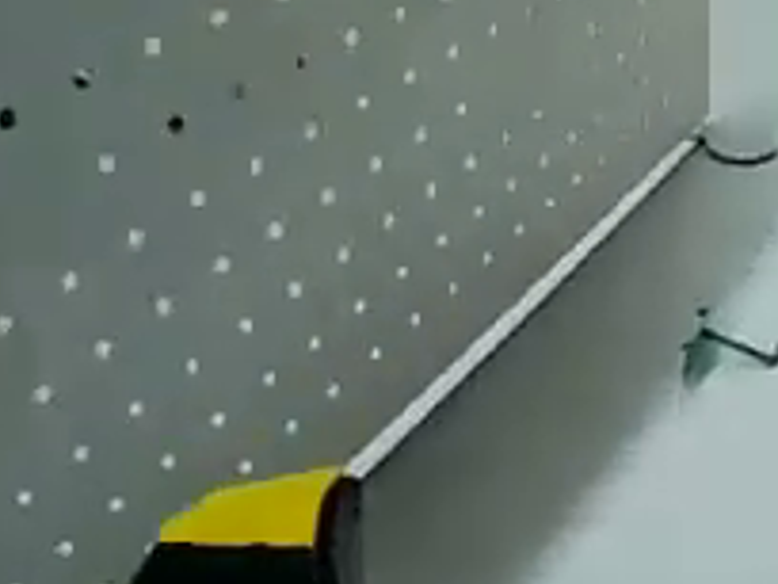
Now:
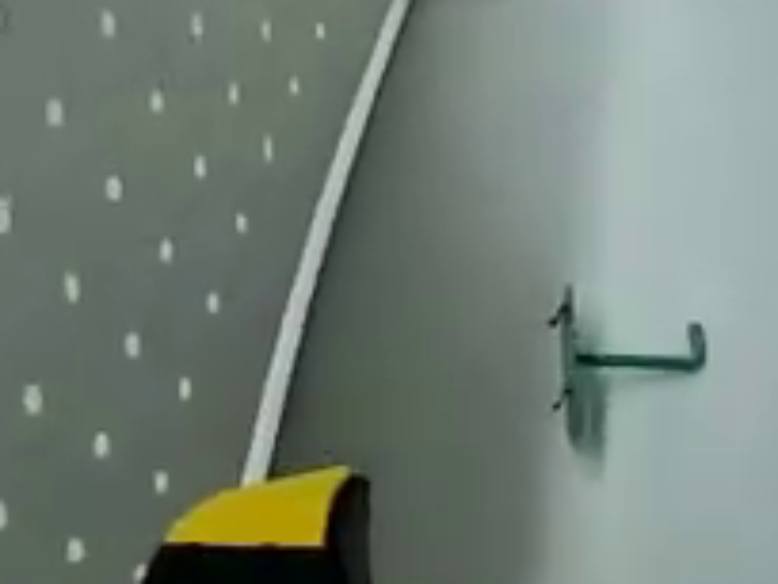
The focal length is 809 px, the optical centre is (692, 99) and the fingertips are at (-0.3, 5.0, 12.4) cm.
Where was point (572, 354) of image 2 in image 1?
[701, 328]
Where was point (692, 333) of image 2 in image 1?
out of view
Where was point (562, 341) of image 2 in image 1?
[701, 325]
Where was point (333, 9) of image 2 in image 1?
[616, 149]
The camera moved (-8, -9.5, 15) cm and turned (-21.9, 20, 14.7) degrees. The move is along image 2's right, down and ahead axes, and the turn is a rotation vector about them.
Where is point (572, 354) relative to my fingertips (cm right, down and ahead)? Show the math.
In image 1: (701, 328)
Lens distortion: small
Without the rotation = (701, 328) rotated by (21.9, -20, -14.7) degrees = (432, 44)
Disparity in y = 44 - 354 = -310 px
Pixels from centre = 44 - 99 = -55 px
Depth = (focal length · move down - pixels from centre · move ahead) / disparity = (809 · (-9.5) - (-55) · 15) / (-310) = (-7685.5 - (-825)) / (-310) = -6860.5 / (-310) = 22.1 cm
Right of the camera ≈ -3.4 cm
Down from the camera ≈ 7.3 cm
From the fingertips = (right, down, depth) - fingertips = (-3.4, 7.3, 22.1) - (-0.3, 5.0, 12.4) = (-3.1, 2.3, 9.7) cm
Between the fingers? no
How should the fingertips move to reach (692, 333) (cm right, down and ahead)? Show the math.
In image 1: out of view, so can't triangulate
Depth ≈ 23.2 cm
Right of the camera ≈ 0.0 cm
Down from the camera ≈ 6.9 cm
From the fingertips = (right, down, depth) - fingertips = (0.0, 6.9, 23.2) - (-0.3, 5.0, 12.4) = (0.3, 1.9, 10.8) cm
Between the fingers? no
